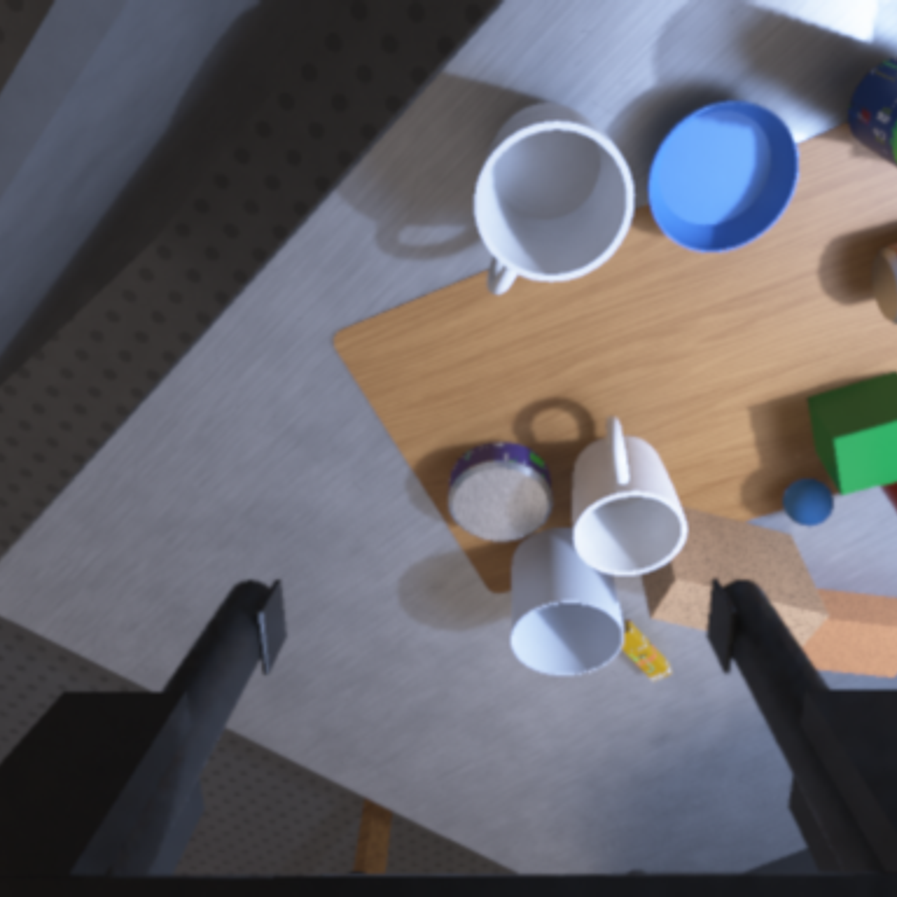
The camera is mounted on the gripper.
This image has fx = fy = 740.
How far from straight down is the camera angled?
~36 degrees.
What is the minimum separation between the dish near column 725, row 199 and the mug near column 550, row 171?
~2.1 cm.
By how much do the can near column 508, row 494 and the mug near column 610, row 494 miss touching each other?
~1.6 cm.
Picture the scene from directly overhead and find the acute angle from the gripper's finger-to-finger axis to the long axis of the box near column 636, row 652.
~54 degrees.
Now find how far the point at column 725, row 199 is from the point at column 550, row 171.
~11.7 cm.
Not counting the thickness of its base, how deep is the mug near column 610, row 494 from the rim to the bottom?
~7.3 cm.
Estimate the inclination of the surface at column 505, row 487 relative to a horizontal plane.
~0 degrees.
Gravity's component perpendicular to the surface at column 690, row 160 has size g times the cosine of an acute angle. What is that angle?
~0 degrees.
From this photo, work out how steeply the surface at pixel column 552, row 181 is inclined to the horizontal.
~0 degrees.
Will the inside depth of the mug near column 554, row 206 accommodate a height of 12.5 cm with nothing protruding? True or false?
False.
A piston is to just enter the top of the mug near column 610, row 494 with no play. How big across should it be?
~7.9 cm.
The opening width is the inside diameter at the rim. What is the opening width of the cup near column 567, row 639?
~9.1 cm.
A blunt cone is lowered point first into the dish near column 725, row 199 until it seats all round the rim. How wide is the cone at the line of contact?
~8.9 cm.
